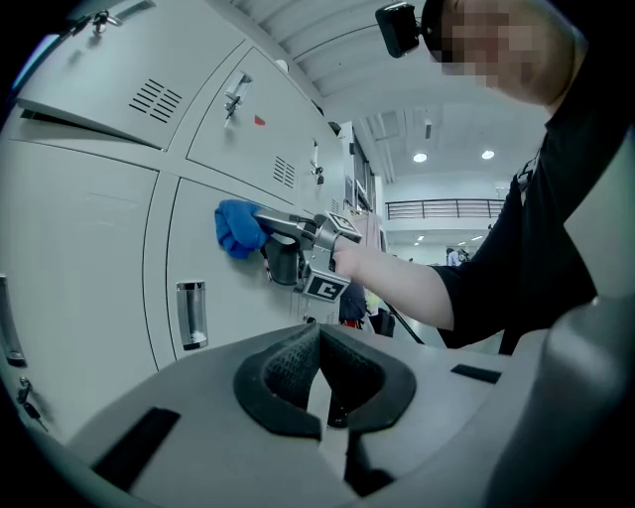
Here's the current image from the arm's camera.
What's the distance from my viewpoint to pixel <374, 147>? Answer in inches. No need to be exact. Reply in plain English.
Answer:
From the viewpoint of this photo, pixel <374, 147> is 155 inches away.
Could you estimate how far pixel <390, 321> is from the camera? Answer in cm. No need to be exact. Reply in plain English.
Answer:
Measured from the camera, pixel <390, 321> is 155 centimeters away.
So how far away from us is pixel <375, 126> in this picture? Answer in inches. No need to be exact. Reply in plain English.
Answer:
The z-distance from the camera to pixel <375, 126> is 132 inches.
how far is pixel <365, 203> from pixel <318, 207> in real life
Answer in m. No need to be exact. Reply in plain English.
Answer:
A straight line from pixel <318, 207> to pixel <365, 203> would be 3.48 meters long.
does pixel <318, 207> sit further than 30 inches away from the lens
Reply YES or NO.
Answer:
NO
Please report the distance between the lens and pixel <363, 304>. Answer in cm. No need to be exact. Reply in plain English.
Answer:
The depth of pixel <363, 304> is 105 centimeters.
